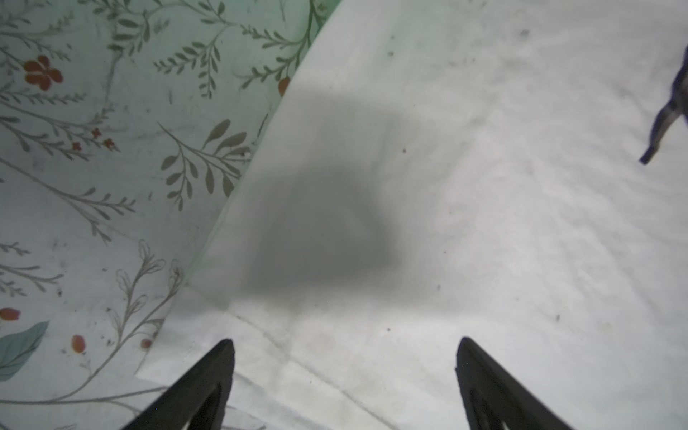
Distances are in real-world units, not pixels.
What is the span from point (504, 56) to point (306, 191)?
13.4cm

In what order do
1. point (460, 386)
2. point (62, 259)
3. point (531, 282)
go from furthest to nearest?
point (531, 282) > point (62, 259) > point (460, 386)

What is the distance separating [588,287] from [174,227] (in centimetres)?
23.6

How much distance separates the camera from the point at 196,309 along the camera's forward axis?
12.1cm

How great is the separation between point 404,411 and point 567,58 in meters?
0.215

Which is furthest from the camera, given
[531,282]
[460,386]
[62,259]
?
[531,282]

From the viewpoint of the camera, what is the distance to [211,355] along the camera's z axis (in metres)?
0.083

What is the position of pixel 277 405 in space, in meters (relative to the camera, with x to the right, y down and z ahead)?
(-0.035, 0.093, 0.127)

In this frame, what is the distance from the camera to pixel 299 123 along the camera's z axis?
0.125 meters

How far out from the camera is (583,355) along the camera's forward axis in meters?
0.149

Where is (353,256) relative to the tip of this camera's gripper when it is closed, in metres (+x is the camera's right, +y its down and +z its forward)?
(0.006, -0.030, 0.036)

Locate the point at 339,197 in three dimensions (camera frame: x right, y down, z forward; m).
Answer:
(-0.003, -0.009, 0.129)

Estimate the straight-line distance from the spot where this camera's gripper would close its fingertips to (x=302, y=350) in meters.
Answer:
0.043

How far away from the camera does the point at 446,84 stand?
134mm

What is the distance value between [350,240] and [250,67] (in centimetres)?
9.7

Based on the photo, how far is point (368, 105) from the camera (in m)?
0.130

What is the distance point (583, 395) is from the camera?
0.149m

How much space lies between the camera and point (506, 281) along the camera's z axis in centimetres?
14.0

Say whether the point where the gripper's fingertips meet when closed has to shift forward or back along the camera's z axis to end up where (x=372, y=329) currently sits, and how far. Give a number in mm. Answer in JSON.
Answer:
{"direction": "forward", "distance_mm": 38}

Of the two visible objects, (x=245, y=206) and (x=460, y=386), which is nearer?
(x=460, y=386)

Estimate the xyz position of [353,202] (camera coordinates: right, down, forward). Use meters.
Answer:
(0.005, -0.006, 0.130)

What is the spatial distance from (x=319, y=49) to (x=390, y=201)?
0.083 metres

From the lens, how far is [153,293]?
118 millimetres

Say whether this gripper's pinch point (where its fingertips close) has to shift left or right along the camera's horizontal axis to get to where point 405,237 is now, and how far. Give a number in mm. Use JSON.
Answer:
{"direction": "right", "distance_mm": 35}

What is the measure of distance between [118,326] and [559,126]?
0.258 meters

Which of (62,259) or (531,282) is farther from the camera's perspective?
(531,282)
